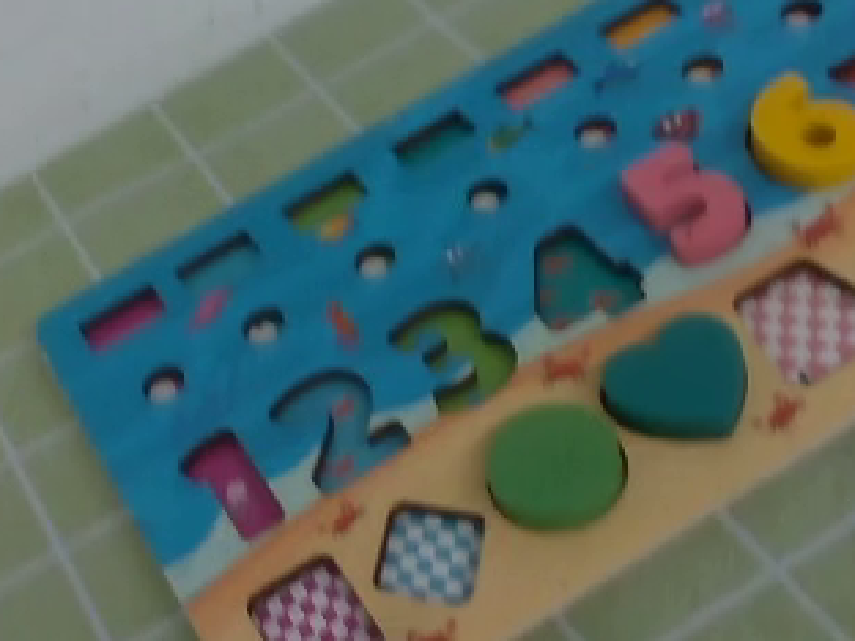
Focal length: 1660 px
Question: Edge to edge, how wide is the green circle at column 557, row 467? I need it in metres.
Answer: 0.035 m

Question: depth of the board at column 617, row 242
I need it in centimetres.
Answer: 49.4 cm

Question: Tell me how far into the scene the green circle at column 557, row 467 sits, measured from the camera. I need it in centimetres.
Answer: 42.6 cm

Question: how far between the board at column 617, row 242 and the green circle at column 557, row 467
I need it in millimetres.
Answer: 92 mm

